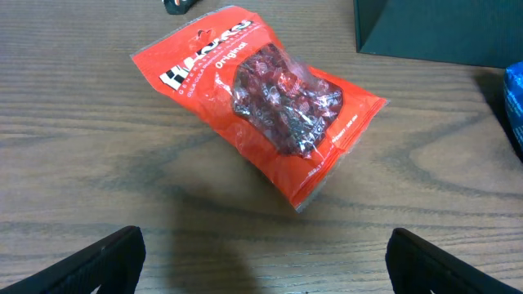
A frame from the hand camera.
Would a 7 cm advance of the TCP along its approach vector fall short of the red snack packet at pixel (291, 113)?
yes
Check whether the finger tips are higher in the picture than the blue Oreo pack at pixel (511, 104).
no
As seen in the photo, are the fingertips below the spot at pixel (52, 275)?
no
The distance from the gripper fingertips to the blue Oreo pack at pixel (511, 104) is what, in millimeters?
247
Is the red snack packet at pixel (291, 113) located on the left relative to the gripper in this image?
no
